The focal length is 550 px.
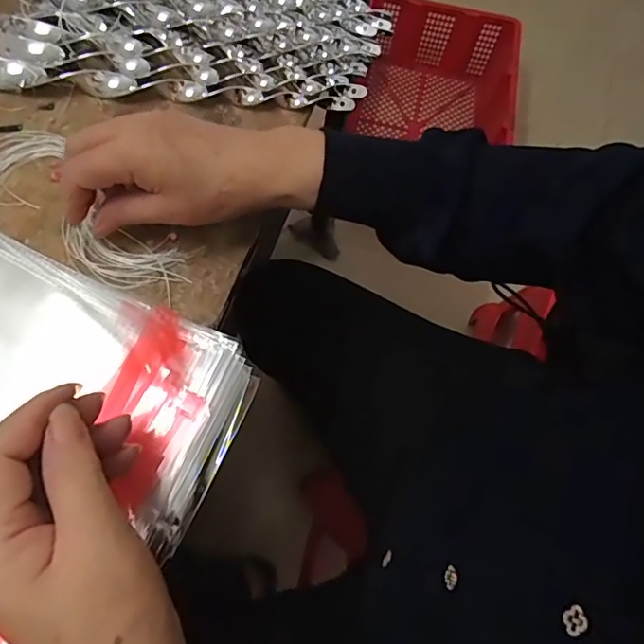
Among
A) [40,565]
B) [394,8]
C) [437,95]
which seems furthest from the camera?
[437,95]

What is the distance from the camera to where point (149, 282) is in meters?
0.348

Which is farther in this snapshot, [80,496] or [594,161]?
[594,161]

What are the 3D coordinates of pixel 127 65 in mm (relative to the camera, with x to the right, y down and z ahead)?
(-157, -205, 406)

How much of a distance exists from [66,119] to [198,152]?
0.526 ft

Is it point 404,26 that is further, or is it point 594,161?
point 404,26

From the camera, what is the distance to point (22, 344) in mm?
321

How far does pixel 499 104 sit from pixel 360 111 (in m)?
0.379

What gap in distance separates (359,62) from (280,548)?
0.786m

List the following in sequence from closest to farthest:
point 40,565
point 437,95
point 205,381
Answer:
point 40,565, point 205,381, point 437,95

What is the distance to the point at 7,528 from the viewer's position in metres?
0.216

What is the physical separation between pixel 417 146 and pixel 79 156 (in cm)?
21.0

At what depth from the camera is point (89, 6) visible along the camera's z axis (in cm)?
40.1

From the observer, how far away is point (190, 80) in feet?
1.318

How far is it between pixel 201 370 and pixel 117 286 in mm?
78

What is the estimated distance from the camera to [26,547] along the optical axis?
217mm

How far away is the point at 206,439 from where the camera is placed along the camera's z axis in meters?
0.326

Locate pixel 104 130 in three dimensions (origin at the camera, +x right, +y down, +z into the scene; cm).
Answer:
(-13.1, -11.5, 30.9)

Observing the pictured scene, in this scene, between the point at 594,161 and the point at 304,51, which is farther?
the point at 304,51

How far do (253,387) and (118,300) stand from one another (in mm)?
96

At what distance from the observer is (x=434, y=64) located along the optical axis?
4.526ft

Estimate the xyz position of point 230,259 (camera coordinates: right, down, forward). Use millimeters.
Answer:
(-61, -43, 362)

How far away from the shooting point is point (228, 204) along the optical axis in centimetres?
31.7
